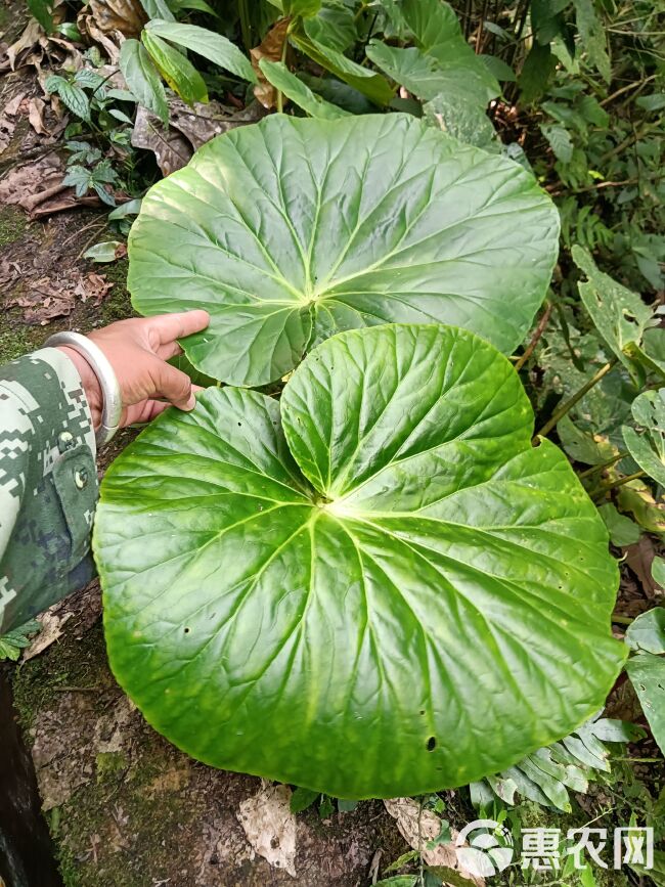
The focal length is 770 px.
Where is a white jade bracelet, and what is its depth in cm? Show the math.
Location: (102, 379)
Edge pixels: (74, 333), (117, 430)
Size in the image = √((117 - 74)² + (430 - 333)²) = 106 px
Real size ≈ 7.0 cm
Depth = focal length · real size / size in the image = 770 · 7.0 / 106 = 50.8 cm
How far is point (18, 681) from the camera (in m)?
0.623
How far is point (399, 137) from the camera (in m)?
0.655
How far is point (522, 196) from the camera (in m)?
0.636
